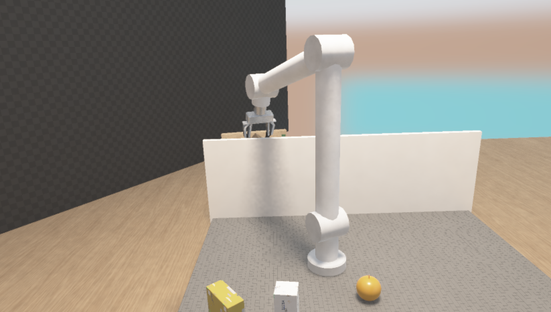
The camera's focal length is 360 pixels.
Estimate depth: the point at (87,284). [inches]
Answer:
Approximately 87.8 inches.
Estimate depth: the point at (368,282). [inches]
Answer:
Approximately 37.0 inches.
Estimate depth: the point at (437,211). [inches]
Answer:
Approximately 57.4 inches.
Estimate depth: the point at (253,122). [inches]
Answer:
Approximately 54.7 inches.
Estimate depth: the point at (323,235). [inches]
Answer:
Approximately 40.3 inches.
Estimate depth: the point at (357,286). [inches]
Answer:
Approximately 37.7 inches.
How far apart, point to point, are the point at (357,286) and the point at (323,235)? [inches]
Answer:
It comes to 6.3 inches.
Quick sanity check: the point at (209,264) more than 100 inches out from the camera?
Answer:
nope
